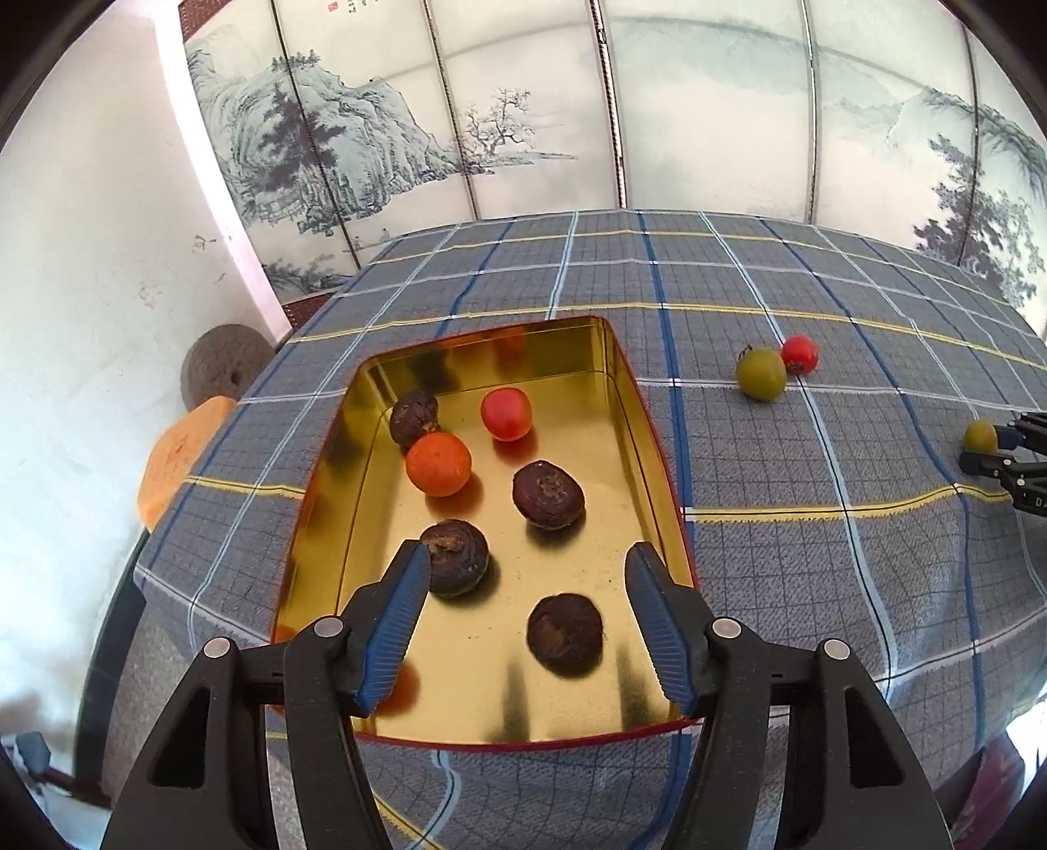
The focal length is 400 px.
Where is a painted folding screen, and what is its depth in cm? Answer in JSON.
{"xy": [523, 110], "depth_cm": 76.5}
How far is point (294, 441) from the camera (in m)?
0.302
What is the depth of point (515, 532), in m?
0.212
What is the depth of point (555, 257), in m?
0.454
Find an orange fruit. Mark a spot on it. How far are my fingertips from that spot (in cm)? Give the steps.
Where the fingertips would meet: at (523, 547), depth ≈ 13.1 cm
Orange fruit: at (438, 464), depth ≈ 22.0 cm
Forward = object depth − fingertip depth = 22.0 − 13.1 = 8.9 cm
Right of the fingertips ≈ -4.7 cm
Down from the fingertips ≈ -2.2 cm
Total distance = √(forward² + right² + down²) = √(8.9² + (-4.7)² + (-2.2)²) = 10.3 cm
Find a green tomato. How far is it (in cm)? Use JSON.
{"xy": [760, 374], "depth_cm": 22.7}
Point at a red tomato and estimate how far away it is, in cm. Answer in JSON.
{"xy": [799, 353], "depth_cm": 24.2}
